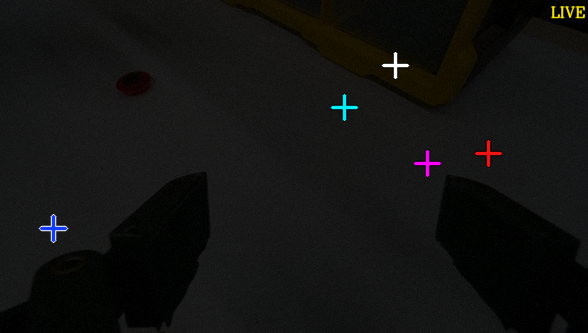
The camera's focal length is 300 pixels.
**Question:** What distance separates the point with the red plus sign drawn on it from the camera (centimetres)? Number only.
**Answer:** 21.8

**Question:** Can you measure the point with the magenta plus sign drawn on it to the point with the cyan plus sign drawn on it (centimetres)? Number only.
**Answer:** 7.8

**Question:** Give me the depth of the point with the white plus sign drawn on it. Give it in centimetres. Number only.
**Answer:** 24.2

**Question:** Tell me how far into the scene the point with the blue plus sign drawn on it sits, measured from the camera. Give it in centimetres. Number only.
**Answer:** 18.8

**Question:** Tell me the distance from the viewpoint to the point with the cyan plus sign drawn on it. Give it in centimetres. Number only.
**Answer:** 24.8

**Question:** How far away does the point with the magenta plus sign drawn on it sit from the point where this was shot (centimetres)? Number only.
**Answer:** 21.3

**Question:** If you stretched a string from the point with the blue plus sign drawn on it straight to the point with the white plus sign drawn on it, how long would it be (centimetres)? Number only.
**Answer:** 26.8

